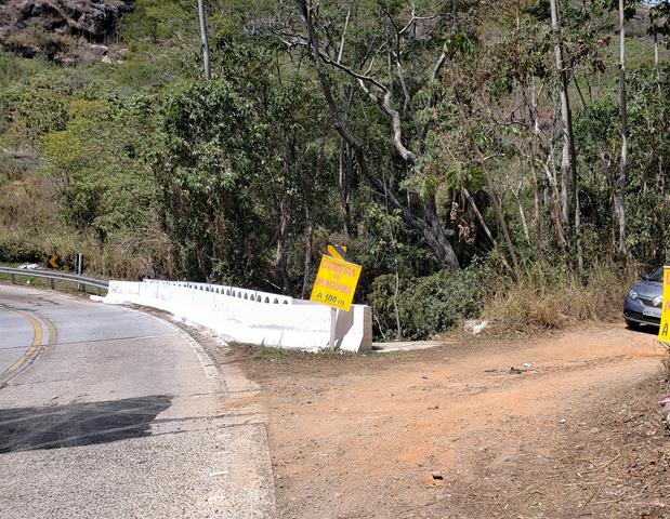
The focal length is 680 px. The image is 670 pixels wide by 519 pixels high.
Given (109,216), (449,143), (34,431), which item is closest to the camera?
(34,431)

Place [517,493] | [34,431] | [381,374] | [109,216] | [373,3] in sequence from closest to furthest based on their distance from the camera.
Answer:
[517,493] → [34,431] → [381,374] → [373,3] → [109,216]

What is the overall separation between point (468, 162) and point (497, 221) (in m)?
8.13

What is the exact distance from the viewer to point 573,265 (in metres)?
16.1

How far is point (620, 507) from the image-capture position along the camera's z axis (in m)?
4.18

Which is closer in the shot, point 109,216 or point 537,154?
point 537,154

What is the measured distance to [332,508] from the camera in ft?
16.3

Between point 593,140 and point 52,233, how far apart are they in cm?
2920

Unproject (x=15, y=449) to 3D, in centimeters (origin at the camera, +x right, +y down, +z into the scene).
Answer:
(-322, 191, 686)

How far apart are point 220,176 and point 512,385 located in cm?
1562

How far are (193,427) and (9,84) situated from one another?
64045 millimetres

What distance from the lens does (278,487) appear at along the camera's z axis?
18.0 ft

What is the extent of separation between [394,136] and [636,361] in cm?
1299

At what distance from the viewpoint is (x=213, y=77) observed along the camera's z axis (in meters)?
23.5

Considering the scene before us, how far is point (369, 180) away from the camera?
2380 centimetres

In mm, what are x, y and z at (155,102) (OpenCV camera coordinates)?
(-7410, -6495, 28109)

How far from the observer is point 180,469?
6.00m

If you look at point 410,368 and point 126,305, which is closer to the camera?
point 410,368

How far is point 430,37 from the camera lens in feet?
75.0

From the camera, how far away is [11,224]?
39938 mm

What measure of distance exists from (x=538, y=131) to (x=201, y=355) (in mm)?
10657

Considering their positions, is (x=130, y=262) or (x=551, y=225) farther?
(x=130, y=262)

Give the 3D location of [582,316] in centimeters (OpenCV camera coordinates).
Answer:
(509, 117, 1401)
